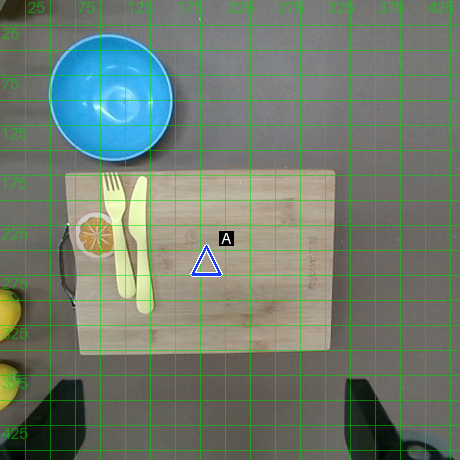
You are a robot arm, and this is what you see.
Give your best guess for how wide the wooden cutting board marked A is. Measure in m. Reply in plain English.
It measures about 0.323m.
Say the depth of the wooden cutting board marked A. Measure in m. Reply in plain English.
Somewhere near 0.557m.
